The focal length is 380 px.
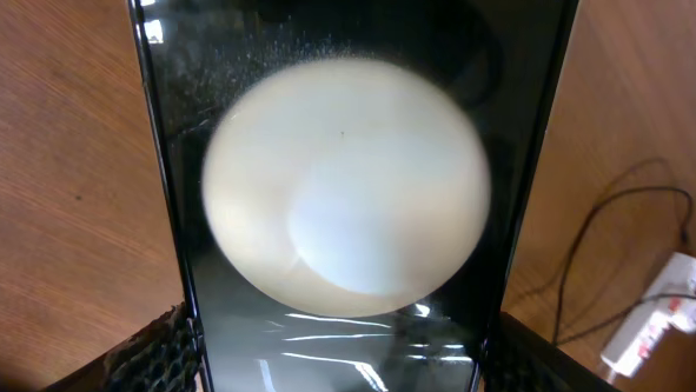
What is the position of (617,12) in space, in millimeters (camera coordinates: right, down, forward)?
(299, -204, 419)

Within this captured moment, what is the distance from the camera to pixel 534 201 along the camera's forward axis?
1.454ft

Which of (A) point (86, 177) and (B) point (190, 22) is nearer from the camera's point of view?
(B) point (190, 22)

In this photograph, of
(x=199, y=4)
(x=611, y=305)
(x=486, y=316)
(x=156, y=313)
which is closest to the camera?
(x=199, y=4)

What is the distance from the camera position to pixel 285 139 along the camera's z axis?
0.240 ft

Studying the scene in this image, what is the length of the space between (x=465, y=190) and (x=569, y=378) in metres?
0.04

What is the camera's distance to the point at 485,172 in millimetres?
77

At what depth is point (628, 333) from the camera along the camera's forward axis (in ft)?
1.88

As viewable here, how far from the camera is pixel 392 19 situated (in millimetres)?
66

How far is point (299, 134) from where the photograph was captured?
7.3 cm

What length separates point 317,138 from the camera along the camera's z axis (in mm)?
73

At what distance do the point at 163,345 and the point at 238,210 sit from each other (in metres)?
0.03

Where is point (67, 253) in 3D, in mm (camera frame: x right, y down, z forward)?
(-205, 42, 277)

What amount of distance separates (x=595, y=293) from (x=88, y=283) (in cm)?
60.6

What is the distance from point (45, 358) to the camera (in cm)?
28.9

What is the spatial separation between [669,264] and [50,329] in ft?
2.58

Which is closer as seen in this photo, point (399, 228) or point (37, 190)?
point (399, 228)
